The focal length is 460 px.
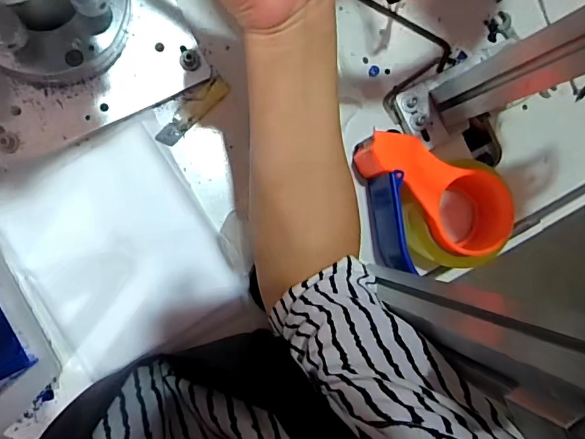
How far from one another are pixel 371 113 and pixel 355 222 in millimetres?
162

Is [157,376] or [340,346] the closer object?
[340,346]

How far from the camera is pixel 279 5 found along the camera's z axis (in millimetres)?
266

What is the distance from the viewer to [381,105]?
1.600 ft

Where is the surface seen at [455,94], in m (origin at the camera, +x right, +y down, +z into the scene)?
(0.154, -0.118, 0.448)

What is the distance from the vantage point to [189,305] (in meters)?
0.434

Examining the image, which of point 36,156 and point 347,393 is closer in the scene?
point 347,393

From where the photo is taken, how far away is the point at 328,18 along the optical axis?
289 mm

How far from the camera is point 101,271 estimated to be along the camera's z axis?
16.74 inches

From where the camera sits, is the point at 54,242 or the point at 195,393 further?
the point at 54,242

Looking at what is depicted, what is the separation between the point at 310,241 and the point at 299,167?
0.185ft

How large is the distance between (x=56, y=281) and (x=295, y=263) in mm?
230

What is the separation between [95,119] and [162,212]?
0.105m

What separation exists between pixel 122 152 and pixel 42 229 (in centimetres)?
10.1

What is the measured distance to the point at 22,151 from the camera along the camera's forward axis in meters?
0.405

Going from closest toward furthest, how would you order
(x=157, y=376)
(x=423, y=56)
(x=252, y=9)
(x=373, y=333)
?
(x=252, y=9) < (x=373, y=333) < (x=157, y=376) < (x=423, y=56)

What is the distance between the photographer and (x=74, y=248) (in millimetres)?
420

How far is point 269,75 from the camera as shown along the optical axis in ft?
0.952

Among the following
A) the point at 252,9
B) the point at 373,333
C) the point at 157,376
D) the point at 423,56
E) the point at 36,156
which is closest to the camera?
the point at 252,9

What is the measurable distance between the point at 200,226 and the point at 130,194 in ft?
0.235

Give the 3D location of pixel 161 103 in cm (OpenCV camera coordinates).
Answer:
(-12.5, -11.1, 43.6)

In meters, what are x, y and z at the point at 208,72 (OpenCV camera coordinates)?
(-0.081, -0.140, 0.438)

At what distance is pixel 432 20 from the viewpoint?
1.627 ft
